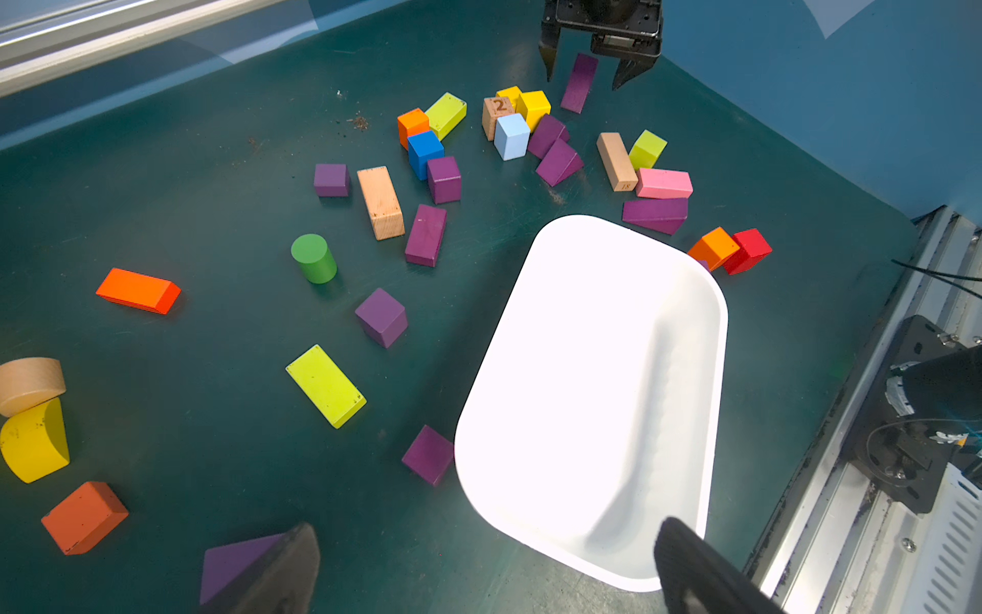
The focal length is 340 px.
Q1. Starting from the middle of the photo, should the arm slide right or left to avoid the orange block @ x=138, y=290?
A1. Right

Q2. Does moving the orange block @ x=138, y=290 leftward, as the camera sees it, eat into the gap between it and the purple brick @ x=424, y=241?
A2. No

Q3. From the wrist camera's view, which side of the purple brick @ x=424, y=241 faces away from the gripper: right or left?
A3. Left

